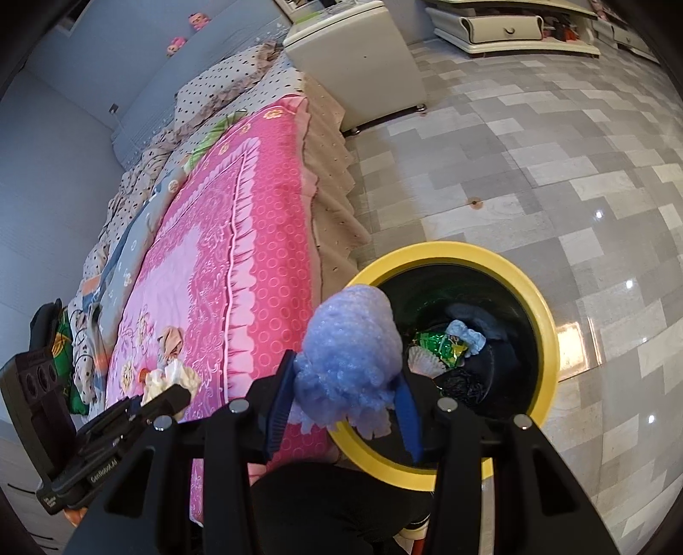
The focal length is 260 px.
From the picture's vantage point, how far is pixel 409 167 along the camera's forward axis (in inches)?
36.22

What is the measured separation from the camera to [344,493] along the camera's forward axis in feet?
0.718

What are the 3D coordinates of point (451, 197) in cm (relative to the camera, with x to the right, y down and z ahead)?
(37.4, -32.0, 79.8)

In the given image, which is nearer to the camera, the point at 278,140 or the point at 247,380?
the point at 247,380

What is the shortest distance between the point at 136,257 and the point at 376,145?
1.072 m

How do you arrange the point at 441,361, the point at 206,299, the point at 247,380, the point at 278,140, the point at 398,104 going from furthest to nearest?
1. the point at 398,104
2. the point at 278,140
3. the point at 441,361
4. the point at 206,299
5. the point at 247,380

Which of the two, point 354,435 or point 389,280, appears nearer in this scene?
point 354,435

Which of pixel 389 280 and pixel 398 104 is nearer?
pixel 389 280

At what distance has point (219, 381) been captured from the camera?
29.5 cm

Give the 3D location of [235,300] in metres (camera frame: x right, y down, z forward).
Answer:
(-0.149, 0.014, 0.349)

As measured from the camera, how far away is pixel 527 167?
687 millimetres

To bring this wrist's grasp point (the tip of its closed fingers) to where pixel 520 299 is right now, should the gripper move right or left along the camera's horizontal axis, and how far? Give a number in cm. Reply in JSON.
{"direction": "right", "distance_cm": 18.8}

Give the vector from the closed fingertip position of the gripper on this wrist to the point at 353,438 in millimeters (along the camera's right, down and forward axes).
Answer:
(12, 126, 128)

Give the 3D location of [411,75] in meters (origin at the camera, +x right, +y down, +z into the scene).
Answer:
(0.299, -0.925, 0.812)

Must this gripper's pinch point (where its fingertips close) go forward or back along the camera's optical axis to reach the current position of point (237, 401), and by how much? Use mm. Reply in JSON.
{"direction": "back", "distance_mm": 51}

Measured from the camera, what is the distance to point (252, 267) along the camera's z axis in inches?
13.99

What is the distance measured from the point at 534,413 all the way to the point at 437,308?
272 millimetres

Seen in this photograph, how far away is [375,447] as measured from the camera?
255mm

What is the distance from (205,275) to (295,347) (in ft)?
0.693

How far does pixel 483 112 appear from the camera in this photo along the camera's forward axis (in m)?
0.845

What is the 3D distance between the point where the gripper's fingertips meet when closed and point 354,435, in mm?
185

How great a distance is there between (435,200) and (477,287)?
0.630 m

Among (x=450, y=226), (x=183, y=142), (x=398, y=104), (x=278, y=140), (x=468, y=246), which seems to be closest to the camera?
(x=468, y=246)

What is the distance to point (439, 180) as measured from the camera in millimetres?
839

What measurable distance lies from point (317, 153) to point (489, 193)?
1.878 feet

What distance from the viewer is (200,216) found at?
20.33 inches

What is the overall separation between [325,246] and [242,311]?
210mm
